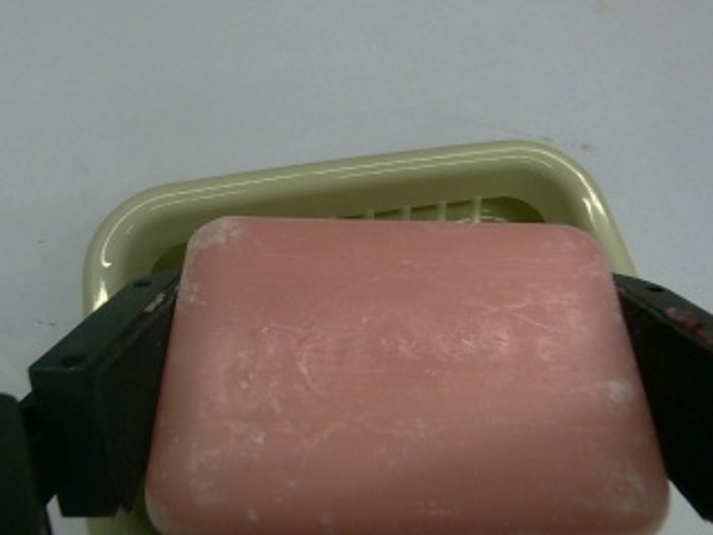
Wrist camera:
1. what depth is pixel (531, 415) at
1) 6.8 centimetres
2) 10.3 centimetres
1)
2. camera to pixel (172, 495) distance pls
1) 10.0 centimetres
2) 6.2 centimetres
3) 3.9 centimetres
4) 2.4 centimetres
2)
3. In this picture, how far from the camera is pixel (538, 364)?
1) 7.2 centimetres
2) 10.6 centimetres
1)
4. From where this photo was taken, how far away is pixel (547, 244)?
1) 8.2 centimetres
2) 3.8 centimetres
1)
5. How far back from the lens is pixel (103, 132)?
1) 14.9 centimetres
2) 24.3 centimetres
1)
6. Any idea how far pixel (103, 132) is from pixel (531, 415)?
1) 8.6 centimetres
2) 5.0 centimetres
3) 14.7 centimetres
3)
7. Depth estimate for pixel (317, 467), please.
1) 4.2 centimetres
2) 9.5 centimetres
3) 6.4 centimetres
3)
8. Give me the range from the camera to pixel (707, 393).
1) 6.8 centimetres
2) 1.7 centimetres
3) 3.4 centimetres
1)
